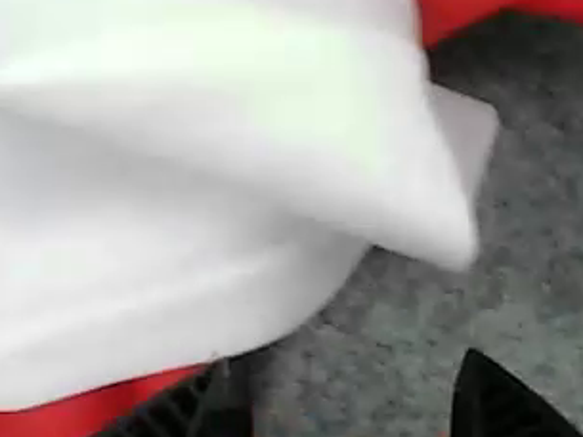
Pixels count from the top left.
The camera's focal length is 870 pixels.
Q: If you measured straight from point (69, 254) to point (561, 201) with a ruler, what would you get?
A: 9.4cm
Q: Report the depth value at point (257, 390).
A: 18.9cm
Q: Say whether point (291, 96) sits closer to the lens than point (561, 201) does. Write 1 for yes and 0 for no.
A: 1
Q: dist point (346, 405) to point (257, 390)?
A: 2.0cm
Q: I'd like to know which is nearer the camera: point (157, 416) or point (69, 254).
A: Point (157, 416)
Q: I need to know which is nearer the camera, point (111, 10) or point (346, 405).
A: Point (111, 10)
